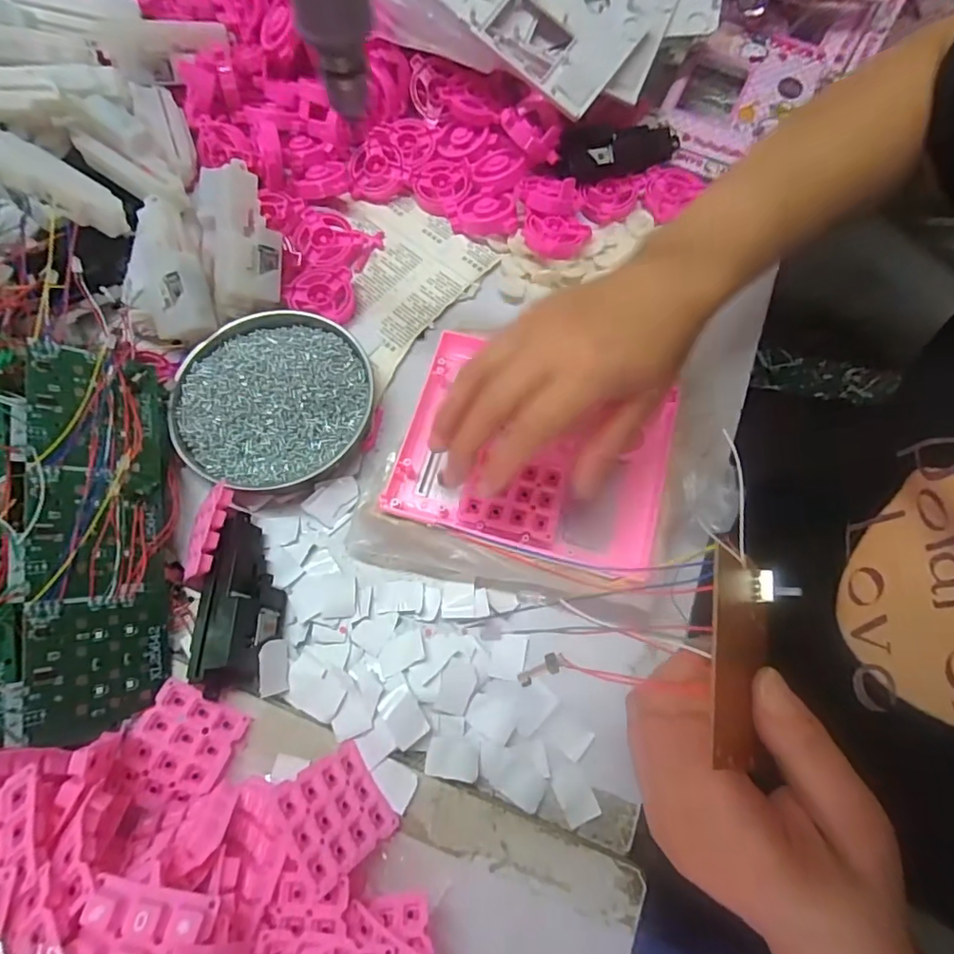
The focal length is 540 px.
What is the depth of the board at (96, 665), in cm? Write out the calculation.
Edges: (19, 664), (171, 664)
Physical size ≈ 8.2 cm
Size in the image = 171 − 19 = 152 px
Depth = focal length × physical size ÷ size in the image = 540 × 8.2 ÷ 152 = 29.1 cm
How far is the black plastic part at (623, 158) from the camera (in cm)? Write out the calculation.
Edges: (558, 152), (677, 149)
Physical size ≈ 9.8 cm
Size in the image = √((677 − 558)² + (152 − 149)²) = 119 px
Depth = focal length × physical size ÷ size in the image = 540 × 9.8 ÷ 119 = 44.5 cm
